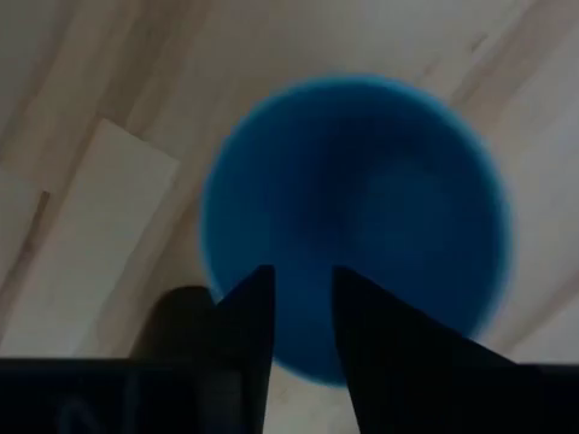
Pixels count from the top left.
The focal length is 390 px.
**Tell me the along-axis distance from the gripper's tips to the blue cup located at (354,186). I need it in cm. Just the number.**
7.6

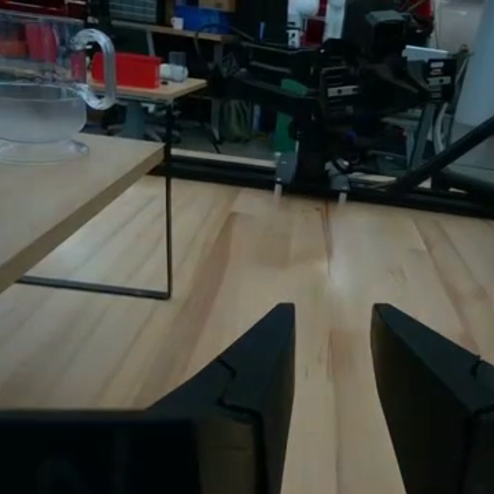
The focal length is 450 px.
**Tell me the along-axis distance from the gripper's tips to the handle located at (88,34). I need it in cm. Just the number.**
19.8

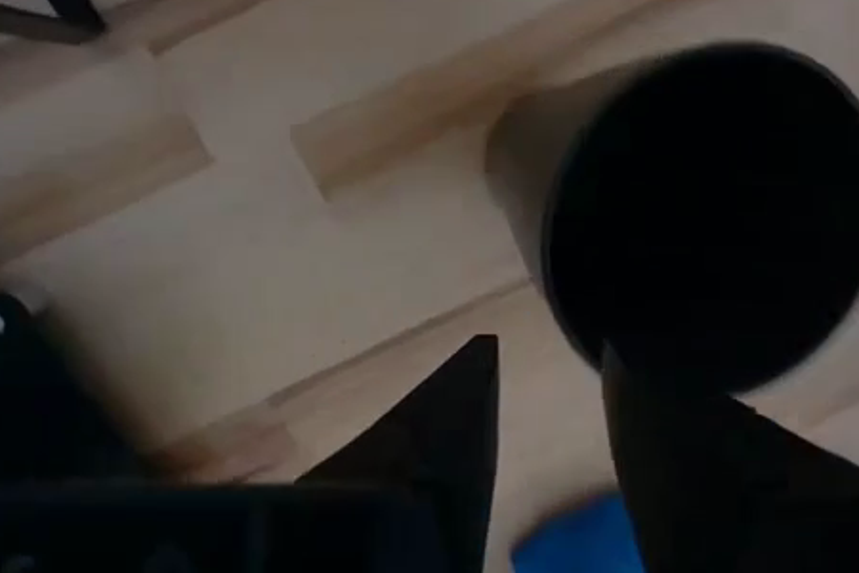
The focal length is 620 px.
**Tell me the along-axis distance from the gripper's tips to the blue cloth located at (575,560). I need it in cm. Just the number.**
11.8

